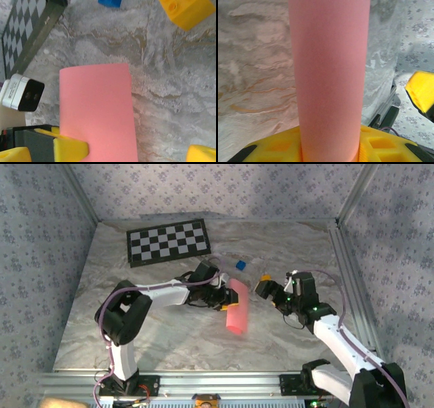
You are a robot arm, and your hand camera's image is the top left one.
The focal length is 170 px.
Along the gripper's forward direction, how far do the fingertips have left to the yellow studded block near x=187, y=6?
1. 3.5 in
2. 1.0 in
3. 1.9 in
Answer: 1. 3.5 in
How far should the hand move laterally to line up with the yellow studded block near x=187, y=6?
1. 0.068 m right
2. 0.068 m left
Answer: 1. 0.068 m right
